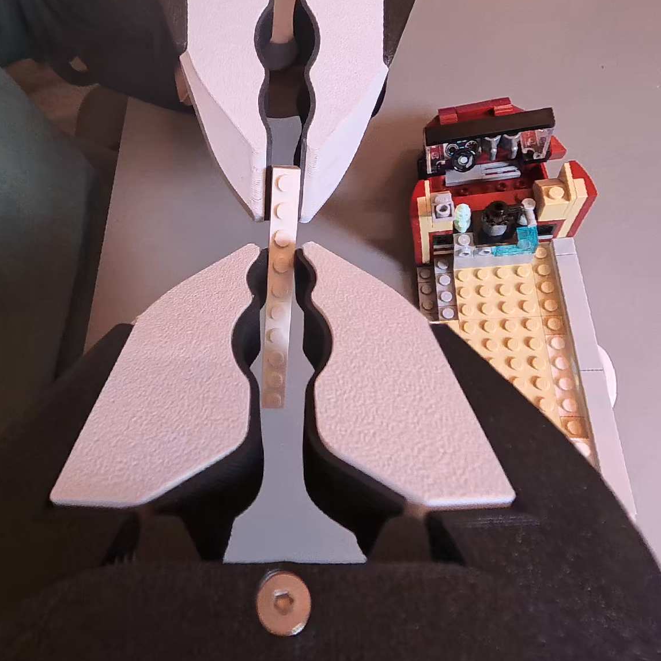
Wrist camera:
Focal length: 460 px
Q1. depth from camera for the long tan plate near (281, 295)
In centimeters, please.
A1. 13.9 centimeters

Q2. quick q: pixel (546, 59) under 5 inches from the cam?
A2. No

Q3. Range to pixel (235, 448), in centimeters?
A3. 7.2 centimeters

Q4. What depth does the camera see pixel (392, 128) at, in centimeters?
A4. 26.8 centimeters

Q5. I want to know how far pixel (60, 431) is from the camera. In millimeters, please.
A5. 71 millimeters

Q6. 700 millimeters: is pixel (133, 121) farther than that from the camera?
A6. No

